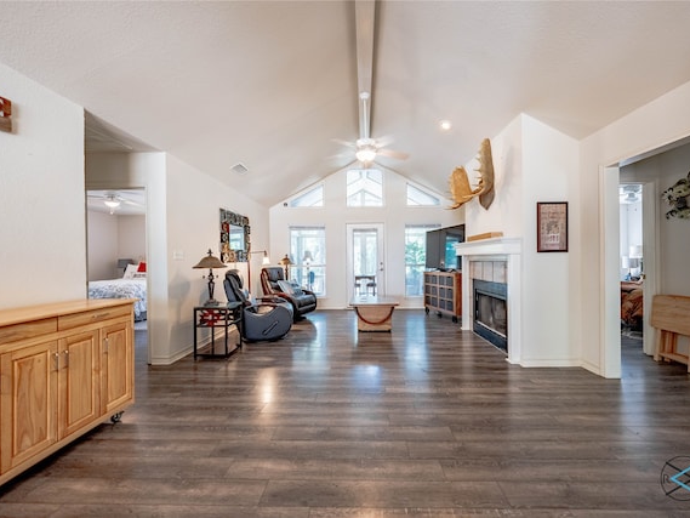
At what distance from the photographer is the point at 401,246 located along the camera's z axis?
7.56 meters

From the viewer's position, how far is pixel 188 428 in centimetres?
229

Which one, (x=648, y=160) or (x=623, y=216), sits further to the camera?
(x=623, y=216)

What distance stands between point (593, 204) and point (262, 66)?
11.3ft

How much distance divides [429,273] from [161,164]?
16.5ft

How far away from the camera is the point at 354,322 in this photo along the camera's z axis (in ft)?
19.7

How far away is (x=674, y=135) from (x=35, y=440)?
4492 mm

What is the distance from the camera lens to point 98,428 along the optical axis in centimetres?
233

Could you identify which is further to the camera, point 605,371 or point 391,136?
point 391,136

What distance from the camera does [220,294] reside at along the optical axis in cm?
527

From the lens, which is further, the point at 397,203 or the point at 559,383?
the point at 397,203

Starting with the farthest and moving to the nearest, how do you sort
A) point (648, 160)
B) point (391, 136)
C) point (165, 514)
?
point (391, 136), point (648, 160), point (165, 514)

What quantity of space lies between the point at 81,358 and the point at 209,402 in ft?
3.29

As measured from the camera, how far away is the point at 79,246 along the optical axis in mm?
2594

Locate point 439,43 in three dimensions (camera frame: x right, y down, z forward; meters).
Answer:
(0.82, -1.86, 2.82)

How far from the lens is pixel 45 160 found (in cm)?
234

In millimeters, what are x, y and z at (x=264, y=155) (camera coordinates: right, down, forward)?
(-1187, -1542, 4980)

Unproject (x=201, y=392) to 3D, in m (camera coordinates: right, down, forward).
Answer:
(-1.24, 1.16, 2.92)

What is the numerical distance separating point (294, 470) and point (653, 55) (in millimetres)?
3498

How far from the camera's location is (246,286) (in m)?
6.53

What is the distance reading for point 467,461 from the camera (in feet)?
6.02

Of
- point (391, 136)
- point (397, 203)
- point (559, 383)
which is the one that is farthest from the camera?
point (397, 203)

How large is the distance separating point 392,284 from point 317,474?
5.96 m
